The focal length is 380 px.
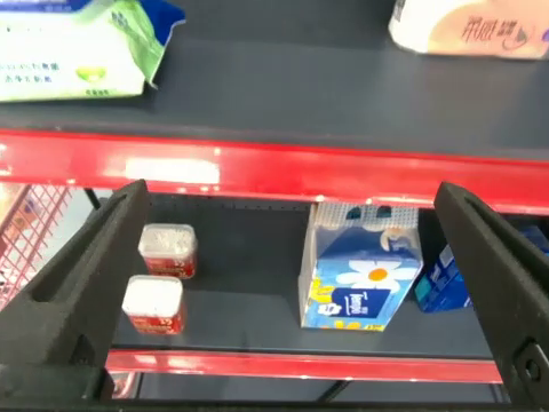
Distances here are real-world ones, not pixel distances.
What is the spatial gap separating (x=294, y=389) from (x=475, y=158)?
0.84 m

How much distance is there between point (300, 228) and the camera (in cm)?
75.5

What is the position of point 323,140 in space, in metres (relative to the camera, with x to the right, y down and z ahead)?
(0.035, -0.048, 0.275)

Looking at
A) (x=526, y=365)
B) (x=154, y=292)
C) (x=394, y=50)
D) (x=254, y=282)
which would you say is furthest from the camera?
(x=254, y=282)

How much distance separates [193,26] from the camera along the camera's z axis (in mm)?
384

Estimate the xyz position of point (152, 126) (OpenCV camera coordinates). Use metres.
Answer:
(-0.089, -0.058, 0.269)

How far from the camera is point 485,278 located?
0.336 ft

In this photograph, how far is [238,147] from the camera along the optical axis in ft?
0.86

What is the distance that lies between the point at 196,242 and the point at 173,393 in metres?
0.51

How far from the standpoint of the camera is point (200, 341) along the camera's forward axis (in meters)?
0.60

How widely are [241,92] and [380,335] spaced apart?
482 millimetres

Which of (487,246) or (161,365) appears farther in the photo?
(161,365)

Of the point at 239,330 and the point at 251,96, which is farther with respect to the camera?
the point at 239,330

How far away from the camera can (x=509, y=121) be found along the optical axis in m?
0.30

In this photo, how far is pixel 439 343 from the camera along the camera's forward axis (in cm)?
62.2

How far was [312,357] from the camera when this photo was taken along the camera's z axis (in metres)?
0.60

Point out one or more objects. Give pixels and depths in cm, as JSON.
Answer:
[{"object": "blue box", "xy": [444, 280], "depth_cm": 58.5}]

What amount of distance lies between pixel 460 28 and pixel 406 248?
0.845 ft
